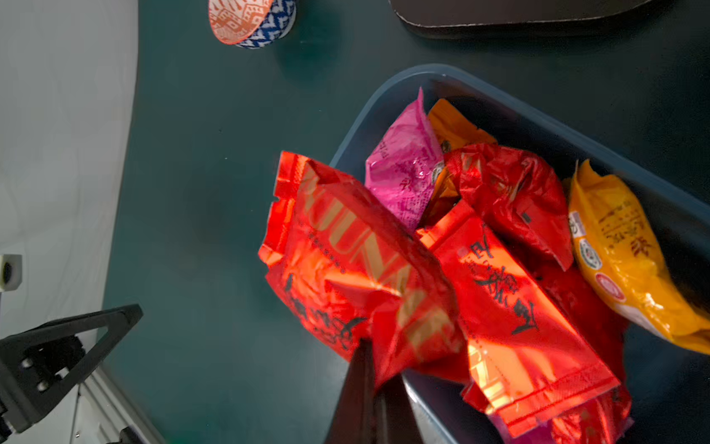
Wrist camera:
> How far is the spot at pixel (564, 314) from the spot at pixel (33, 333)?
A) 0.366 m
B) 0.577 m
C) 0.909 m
A
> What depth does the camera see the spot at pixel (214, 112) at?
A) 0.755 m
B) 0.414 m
B
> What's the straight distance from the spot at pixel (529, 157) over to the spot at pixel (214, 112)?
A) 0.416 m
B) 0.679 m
A
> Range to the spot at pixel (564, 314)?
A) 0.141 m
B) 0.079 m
A
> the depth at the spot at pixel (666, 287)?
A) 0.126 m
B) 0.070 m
A
